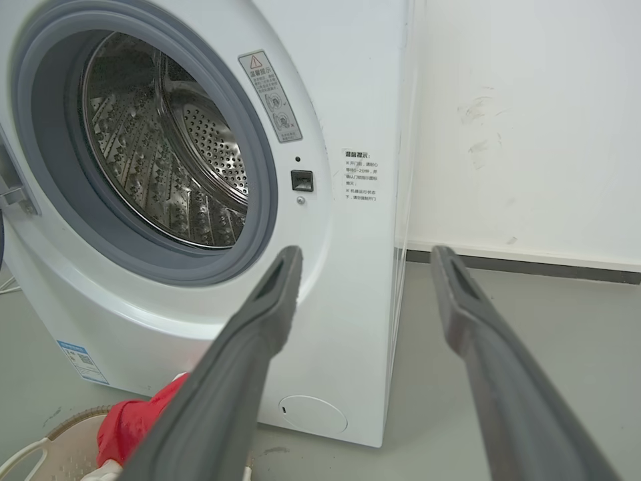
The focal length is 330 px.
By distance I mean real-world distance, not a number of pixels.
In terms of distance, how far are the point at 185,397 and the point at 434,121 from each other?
2.855 feet

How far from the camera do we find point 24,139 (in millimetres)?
434

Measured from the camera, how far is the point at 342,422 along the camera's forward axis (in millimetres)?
528

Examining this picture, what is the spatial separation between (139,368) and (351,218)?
20.27 inches

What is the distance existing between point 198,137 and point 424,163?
57.9 cm

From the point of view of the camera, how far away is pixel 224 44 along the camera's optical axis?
30.0 centimetres

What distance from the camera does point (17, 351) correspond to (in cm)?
84.4

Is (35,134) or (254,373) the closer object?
(254,373)

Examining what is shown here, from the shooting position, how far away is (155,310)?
1.760ft

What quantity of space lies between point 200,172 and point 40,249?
414 mm

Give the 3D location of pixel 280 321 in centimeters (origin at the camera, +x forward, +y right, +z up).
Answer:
(8.7, -1.0, -2.1)

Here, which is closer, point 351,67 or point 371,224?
point 351,67

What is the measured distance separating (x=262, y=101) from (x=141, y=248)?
0.328 m

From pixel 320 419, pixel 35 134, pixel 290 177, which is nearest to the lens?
pixel 290 177

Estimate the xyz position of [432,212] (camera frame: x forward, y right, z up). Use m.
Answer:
(0.932, 0.328, 0.082)

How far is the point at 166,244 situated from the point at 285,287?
0.519 metres

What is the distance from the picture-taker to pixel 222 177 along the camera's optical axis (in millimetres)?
863

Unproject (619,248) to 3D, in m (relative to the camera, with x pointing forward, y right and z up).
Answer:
(0.794, 0.824, -0.022)

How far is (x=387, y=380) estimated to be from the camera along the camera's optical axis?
47.6 centimetres

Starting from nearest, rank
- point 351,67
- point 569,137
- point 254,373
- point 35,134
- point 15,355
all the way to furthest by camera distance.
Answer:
1. point 254,373
2. point 351,67
3. point 35,134
4. point 569,137
5. point 15,355

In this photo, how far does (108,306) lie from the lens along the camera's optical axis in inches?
21.21

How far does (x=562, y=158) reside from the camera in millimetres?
739
